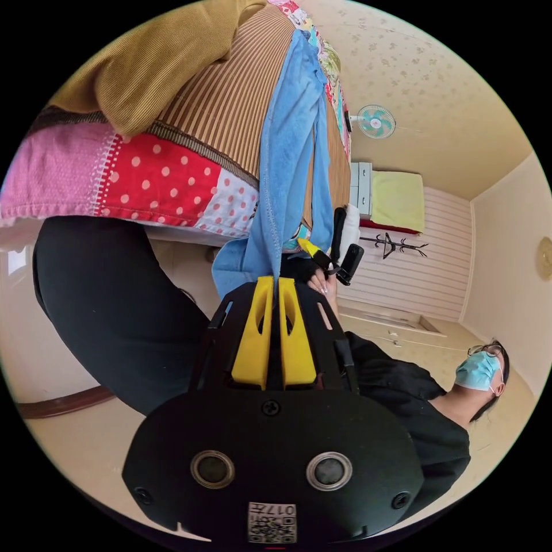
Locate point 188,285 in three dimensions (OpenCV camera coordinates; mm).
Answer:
(-607, 17, 994)

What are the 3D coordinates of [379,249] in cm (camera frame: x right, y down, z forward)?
(202.4, -66.2, 284.6)

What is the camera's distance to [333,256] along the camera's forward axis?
112.1cm

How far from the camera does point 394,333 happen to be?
72.19 inches

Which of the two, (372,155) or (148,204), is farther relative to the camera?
(372,155)

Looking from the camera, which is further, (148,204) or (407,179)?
(407,179)

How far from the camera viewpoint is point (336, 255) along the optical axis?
1.116 m

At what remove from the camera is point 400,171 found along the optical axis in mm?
2069

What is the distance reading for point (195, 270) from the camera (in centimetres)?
102.6

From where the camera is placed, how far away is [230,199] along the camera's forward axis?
23.8 centimetres

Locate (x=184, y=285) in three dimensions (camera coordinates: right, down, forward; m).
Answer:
(-0.620, 0.017, 0.969)

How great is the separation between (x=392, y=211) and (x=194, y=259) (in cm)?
313.9

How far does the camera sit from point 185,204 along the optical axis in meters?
0.184

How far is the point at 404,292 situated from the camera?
276.3cm

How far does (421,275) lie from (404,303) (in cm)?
69.6

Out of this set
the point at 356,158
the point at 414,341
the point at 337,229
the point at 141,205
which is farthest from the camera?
the point at 356,158

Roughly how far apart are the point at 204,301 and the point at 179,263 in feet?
1.207

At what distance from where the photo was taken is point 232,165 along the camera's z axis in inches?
8.09

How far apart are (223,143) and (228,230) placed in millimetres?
156

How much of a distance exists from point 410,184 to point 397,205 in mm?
541

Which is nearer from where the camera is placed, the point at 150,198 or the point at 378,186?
the point at 150,198

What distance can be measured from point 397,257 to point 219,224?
3499 millimetres

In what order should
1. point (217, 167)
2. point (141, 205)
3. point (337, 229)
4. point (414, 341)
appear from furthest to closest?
point (414, 341)
point (337, 229)
point (217, 167)
point (141, 205)
